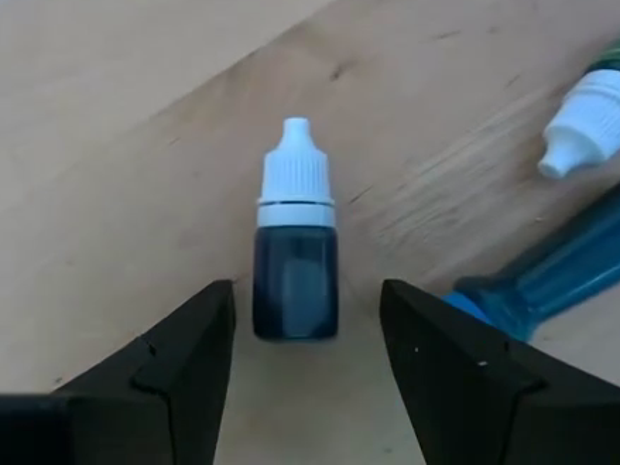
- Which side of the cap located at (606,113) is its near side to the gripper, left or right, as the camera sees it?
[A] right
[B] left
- [B] left
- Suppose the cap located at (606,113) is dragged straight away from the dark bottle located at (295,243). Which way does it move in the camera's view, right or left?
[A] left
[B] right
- [B] right
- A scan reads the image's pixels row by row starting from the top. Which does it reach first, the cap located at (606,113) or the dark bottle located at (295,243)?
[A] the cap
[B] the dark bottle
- [A] the cap
